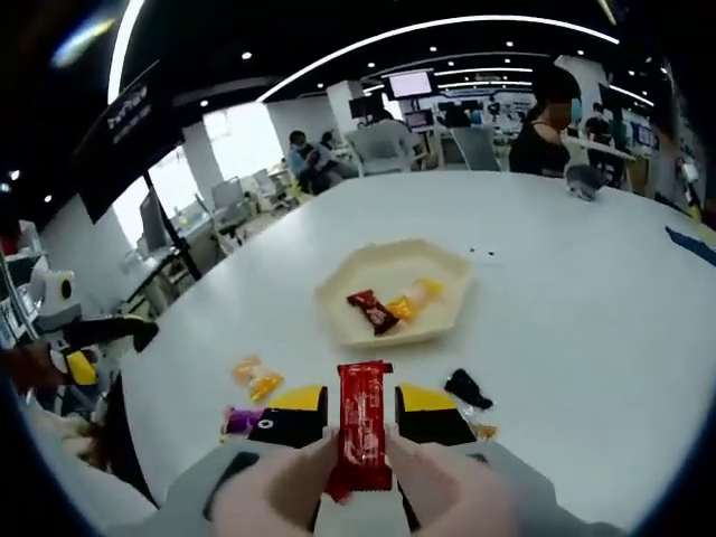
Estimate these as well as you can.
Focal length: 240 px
**For the surface at (335, 328) and the surface at (248, 207), which is farther from the camera?**
Between the surface at (335, 328) and the surface at (248, 207), the greater distance from the camera belongs to the surface at (248, 207).

**For the surface at (367, 274) and the surface at (364, 421), which is farther from the camera?**
Between the surface at (367, 274) and the surface at (364, 421), the greater distance from the camera belongs to the surface at (367, 274).

**For the surface at (253, 152) and the surface at (197, 232), which is farther from the camera?**
Between the surface at (253, 152) and the surface at (197, 232), the greater distance from the camera belongs to the surface at (253, 152).

